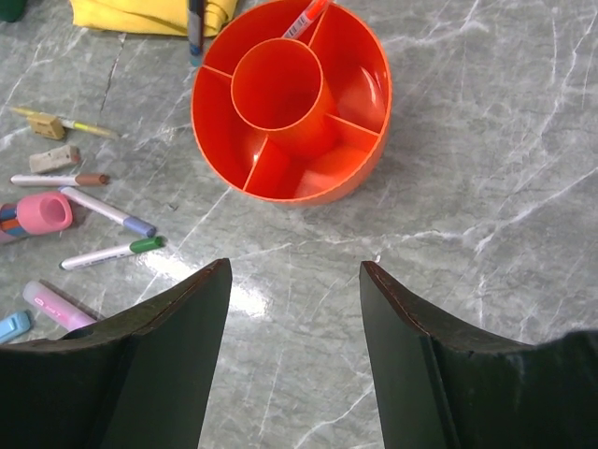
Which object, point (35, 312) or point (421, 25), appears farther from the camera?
point (35, 312)

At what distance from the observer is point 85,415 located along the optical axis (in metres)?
0.06

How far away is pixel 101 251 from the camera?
39.1cm

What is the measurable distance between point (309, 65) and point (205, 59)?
0.08 m

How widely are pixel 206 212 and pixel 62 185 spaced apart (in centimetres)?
17.6

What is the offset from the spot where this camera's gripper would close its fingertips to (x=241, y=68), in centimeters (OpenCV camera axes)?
(-3.8, -12.2, 9.7)

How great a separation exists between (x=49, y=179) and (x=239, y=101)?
28.8cm

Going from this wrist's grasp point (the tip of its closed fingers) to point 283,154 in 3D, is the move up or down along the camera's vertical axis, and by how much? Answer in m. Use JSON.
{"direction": "up", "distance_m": 0.074}

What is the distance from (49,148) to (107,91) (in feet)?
0.32

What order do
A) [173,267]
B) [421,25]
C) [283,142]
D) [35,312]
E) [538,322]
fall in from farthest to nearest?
[35,312] → [173,267] → [421,25] → [538,322] → [283,142]

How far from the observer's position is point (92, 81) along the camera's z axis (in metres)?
0.41

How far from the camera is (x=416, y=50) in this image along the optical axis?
33.7 centimetres

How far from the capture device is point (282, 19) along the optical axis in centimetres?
27.3

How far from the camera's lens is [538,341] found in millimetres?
307

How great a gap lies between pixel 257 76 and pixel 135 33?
230mm

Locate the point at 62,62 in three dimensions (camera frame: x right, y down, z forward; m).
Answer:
(-0.281, -0.185, 0.419)

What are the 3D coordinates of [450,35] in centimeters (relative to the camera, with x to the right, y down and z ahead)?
(13.2, -17.1, 33.2)

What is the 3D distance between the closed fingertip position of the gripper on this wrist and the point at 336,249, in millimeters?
199

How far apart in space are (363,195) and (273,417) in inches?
9.05

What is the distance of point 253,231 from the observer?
14.28 inches

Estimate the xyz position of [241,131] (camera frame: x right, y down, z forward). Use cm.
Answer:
(-5.9, -8.3, 33.6)

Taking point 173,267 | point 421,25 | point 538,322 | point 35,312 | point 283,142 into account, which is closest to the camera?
point 283,142

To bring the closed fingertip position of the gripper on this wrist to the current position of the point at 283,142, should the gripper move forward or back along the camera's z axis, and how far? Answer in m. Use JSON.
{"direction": "forward", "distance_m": 0.115}

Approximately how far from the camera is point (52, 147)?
41.7 cm

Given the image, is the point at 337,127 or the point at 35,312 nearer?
the point at 337,127

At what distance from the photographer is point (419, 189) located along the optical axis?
0.33 m

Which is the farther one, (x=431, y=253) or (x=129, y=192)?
(x=129, y=192)
